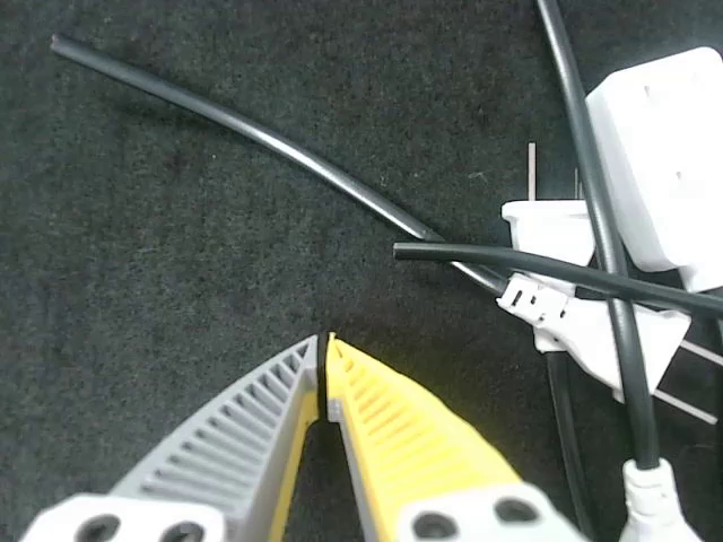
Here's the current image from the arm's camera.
measured depth of pixel <44, 405> ... 14 centimeters
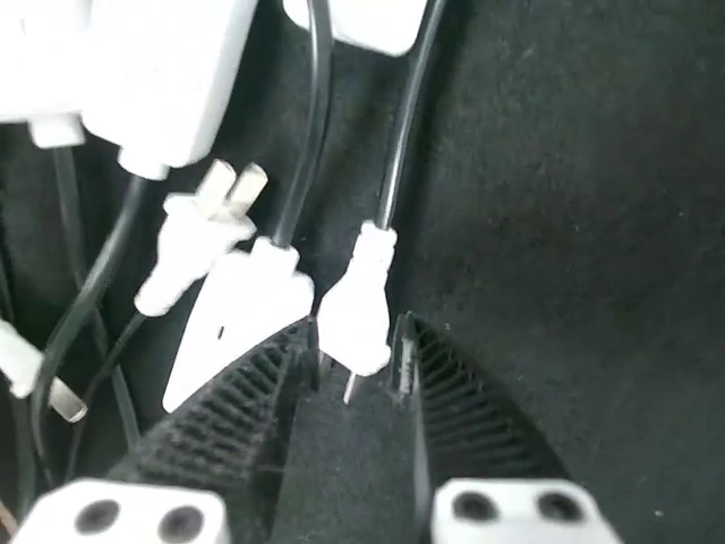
measured depth of pixel <35, 155> ... 15 centimeters
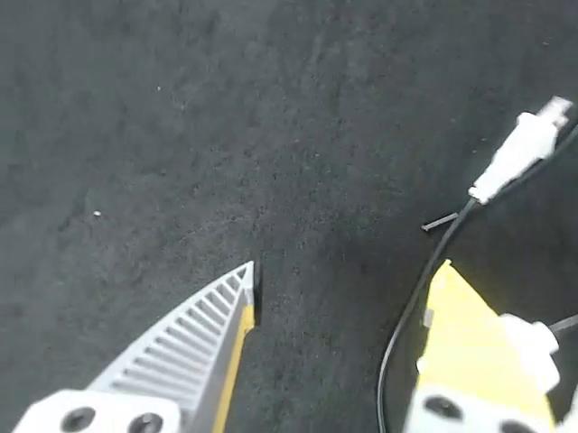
measured depth of pixel <361, 113> ... 18 centimeters
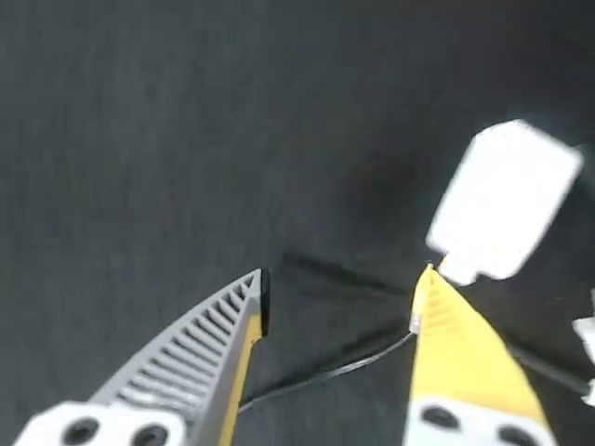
measured depth of pixel <235, 345> ... 10 centimeters
